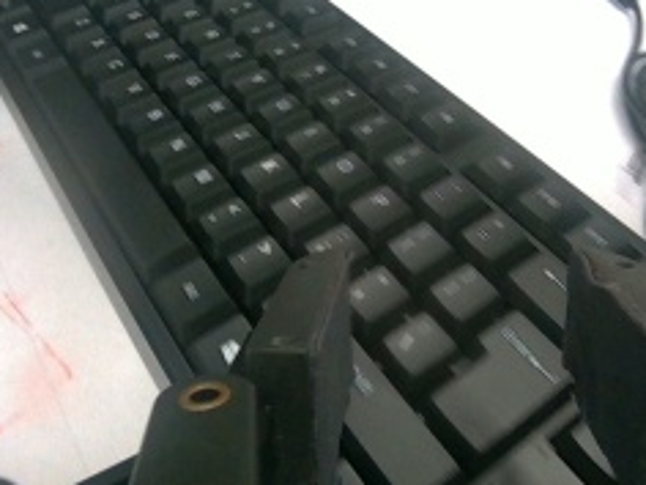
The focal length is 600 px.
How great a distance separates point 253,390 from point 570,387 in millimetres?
92

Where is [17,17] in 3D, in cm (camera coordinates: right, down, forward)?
(-12.5, -9.3, 26.9)

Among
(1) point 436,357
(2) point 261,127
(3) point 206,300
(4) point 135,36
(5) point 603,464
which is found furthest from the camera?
(4) point 135,36

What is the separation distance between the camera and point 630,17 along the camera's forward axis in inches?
10.58

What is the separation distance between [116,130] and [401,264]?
118mm

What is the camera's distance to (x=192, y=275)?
169mm

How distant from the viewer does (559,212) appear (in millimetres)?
164

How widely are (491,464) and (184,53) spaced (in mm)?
187

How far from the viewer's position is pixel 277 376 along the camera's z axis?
0.247ft

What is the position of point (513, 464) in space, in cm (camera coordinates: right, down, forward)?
(4.3, 5.0, 12.7)

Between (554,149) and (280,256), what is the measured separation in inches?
4.56

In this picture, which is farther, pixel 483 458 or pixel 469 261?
pixel 469 261

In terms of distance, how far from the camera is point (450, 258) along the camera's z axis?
16.0 cm

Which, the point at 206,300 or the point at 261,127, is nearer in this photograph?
the point at 206,300

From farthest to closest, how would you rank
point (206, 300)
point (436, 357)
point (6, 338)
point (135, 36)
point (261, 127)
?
point (135, 36), point (261, 127), point (6, 338), point (206, 300), point (436, 357)

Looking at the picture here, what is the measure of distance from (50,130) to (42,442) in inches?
4.40

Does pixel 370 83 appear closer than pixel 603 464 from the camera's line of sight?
No

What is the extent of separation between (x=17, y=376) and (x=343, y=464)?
101 millimetres

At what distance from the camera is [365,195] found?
180 millimetres

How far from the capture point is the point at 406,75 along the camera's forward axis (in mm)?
216

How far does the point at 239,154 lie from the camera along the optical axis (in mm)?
197

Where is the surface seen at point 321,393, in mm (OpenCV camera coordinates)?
(0, 20, 78)

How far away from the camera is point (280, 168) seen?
0.624ft
